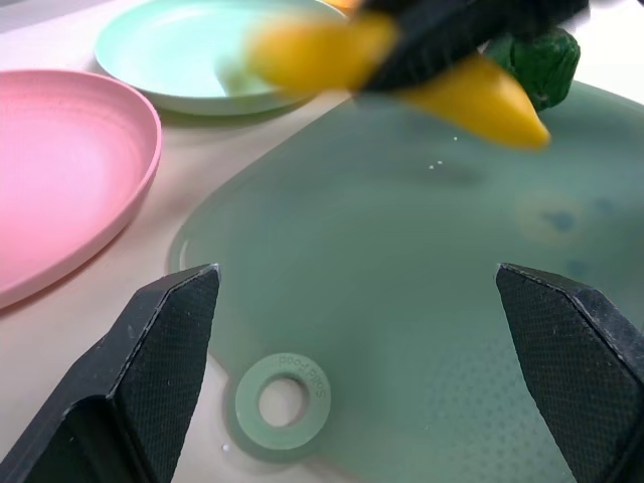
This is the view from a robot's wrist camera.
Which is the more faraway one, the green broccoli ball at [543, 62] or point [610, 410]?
The green broccoli ball at [543, 62].
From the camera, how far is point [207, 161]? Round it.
24 centimetres.
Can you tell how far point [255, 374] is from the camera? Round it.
15 centimetres.
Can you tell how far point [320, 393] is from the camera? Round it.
15 centimetres.
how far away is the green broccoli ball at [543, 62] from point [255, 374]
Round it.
24 centimetres.
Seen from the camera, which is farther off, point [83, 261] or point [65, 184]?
Point [65, 184].
